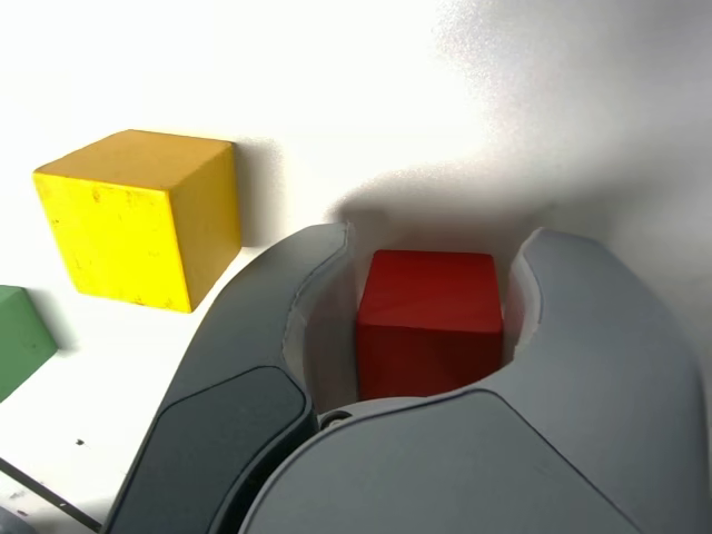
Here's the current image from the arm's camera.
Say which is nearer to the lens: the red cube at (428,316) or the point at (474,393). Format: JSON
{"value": "point at (474,393)"}
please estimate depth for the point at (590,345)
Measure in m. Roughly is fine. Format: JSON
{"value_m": 0.07}
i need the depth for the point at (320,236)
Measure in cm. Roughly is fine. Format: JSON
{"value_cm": 11}
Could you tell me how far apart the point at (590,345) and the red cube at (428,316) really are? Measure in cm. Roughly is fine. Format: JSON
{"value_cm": 5}
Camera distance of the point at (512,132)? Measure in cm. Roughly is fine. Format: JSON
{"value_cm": 12}
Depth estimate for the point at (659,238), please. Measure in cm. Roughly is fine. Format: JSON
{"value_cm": 13}
